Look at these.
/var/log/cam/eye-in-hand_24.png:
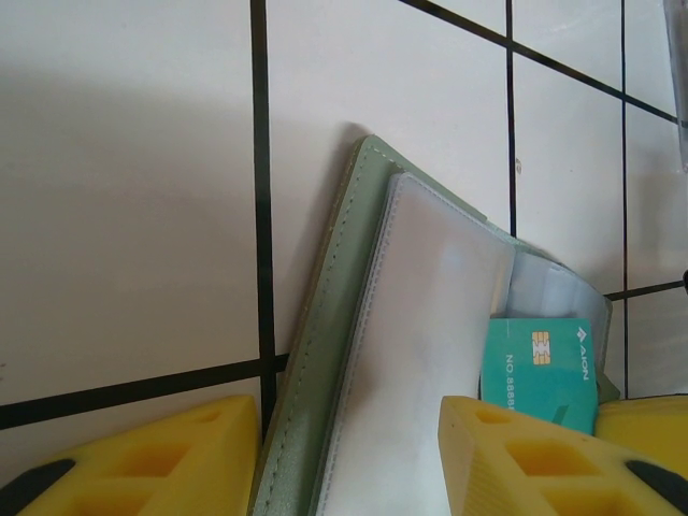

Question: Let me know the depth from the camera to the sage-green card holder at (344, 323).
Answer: roughly 10.4 centimeters

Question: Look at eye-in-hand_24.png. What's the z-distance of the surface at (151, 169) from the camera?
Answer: roughly 8.3 centimeters

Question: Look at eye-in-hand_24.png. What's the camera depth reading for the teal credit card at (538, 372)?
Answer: roughly 13.9 centimeters

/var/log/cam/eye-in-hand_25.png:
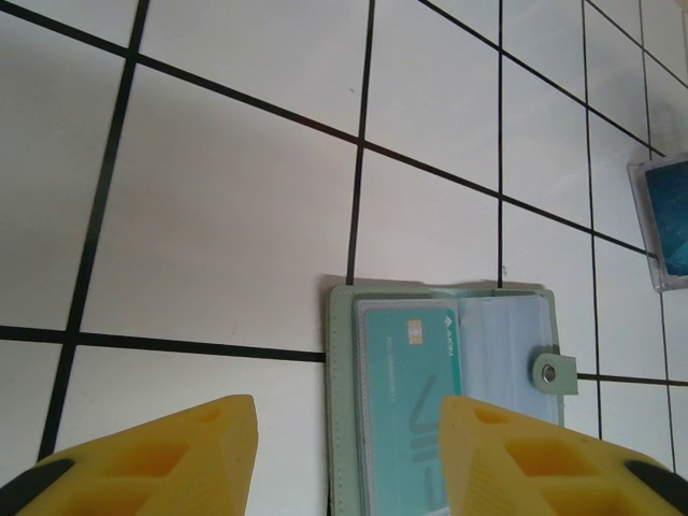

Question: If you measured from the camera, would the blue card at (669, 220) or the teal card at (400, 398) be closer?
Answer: the teal card

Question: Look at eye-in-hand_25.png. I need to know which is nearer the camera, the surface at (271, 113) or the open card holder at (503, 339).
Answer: the surface at (271, 113)

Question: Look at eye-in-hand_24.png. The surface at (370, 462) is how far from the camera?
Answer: roughly 10.4 centimeters

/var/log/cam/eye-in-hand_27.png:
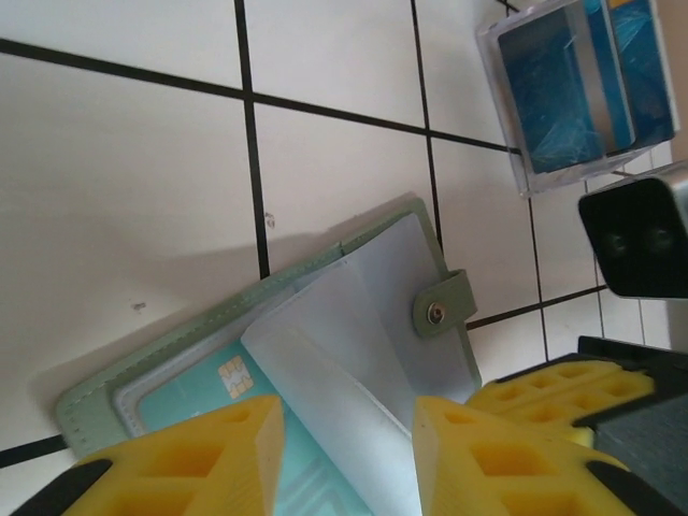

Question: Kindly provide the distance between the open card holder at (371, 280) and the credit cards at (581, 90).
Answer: roughly 17.5 centimeters

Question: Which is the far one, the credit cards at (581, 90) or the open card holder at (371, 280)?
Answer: the credit cards

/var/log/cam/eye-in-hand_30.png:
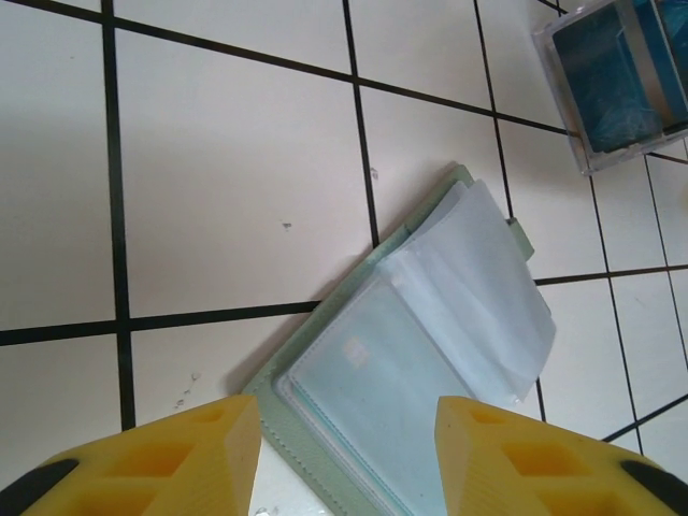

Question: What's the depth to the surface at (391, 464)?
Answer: roughly 16.5 centimeters

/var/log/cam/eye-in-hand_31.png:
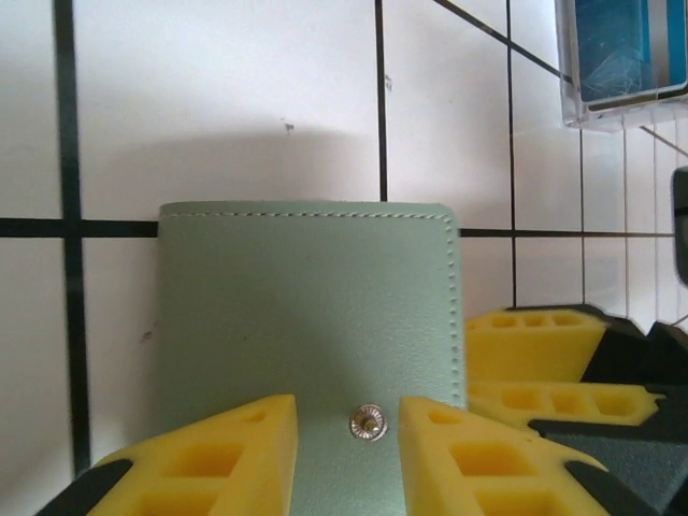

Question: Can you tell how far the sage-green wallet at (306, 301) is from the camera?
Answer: roughly 9.9 centimeters

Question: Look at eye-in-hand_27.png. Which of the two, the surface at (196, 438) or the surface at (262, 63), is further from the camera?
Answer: the surface at (262, 63)

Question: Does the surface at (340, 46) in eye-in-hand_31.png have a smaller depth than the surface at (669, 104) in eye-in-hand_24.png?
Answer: yes

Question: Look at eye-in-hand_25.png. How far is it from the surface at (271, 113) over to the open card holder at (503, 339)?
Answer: roughly 16.5 centimeters

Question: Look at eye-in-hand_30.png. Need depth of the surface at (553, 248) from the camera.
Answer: roughly 26.0 centimeters

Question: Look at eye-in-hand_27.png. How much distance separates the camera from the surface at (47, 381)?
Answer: roughly 10.5 centimeters

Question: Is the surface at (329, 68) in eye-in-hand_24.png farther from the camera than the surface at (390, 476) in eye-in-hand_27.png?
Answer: no

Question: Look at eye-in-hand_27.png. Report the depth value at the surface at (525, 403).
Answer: roughly 12.7 centimeters

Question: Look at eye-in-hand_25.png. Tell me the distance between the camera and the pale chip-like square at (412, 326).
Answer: roughly 19.7 centimeters

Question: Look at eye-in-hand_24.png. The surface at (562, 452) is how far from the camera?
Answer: roughly 6.9 centimeters

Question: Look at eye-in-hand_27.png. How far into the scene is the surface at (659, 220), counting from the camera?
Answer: roughly 13.6 centimeters

